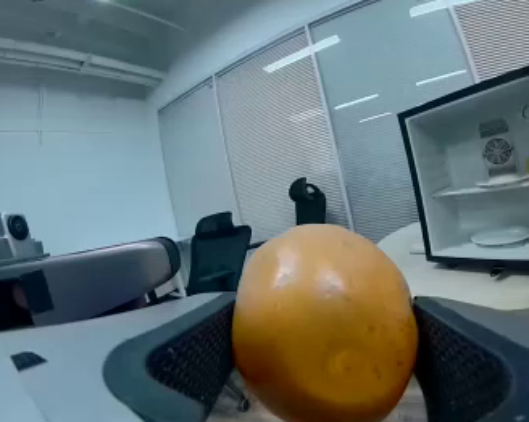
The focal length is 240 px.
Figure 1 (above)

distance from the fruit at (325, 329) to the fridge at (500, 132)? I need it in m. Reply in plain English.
The distance from the fruit at (325, 329) to the fridge at (500, 132) is 0.81 metres.
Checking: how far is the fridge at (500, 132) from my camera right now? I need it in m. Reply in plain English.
Measured from the camera, the fridge at (500, 132) is 0.47 metres away.
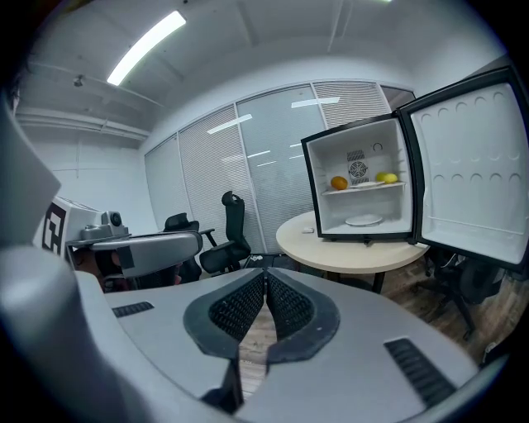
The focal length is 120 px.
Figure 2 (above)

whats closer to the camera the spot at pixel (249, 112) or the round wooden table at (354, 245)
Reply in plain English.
Measured from the camera, the closer of the spot at pixel (249, 112) and the round wooden table at (354, 245) is the round wooden table at (354, 245).
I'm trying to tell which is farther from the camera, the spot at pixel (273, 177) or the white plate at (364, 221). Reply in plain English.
Comparing the white plate at (364, 221) and the spot at pixel (273, 177), the more distant object is the spot at pixel (273, 177).
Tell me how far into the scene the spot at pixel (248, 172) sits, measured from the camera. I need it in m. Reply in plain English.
The spot at pixel (248, 172) lies at roughly 1.56 metres from the camera.
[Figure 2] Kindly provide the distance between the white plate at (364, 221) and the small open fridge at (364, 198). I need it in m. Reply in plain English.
The actual distance between the white plate at (364, 221) and the small open fridge at (364, 198) is close to 0.14 metres.
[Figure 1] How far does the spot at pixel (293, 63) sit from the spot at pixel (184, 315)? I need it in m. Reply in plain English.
As the crow flies, the spot at pixel (184, 315) to the spot at pixel (293, 63) is 2.13 metres.
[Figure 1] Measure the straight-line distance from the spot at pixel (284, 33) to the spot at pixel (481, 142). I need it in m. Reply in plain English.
From the spot at pixel (284, 33) to the spot at pixel (481, 142) it is 1.88 metres.
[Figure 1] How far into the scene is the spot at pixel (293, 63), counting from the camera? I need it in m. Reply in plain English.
The distance from the camera to the spot at pixel (293, 63) comes out to 1.79 metres.
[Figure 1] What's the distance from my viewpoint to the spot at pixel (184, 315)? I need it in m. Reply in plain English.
The range from the camera to the spot at pixel (184, 315) is 0.07 metres.
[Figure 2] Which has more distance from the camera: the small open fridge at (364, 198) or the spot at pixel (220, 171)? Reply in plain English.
Comparing the small open fridge at (364, 198) and the spot at pixel (220, 171), the more distant object is the spot at pixel (220, 171).
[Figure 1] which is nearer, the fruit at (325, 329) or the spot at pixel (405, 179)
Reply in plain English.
Looking at the fruit at (325, 329) and the spot at pixel (405, 179), what sits nearer the lens is the fruit at (325, 329).
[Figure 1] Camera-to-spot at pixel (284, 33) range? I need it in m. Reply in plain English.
Measured from the camera, the spot at pixel (284, 33) is 1.77 metres away.
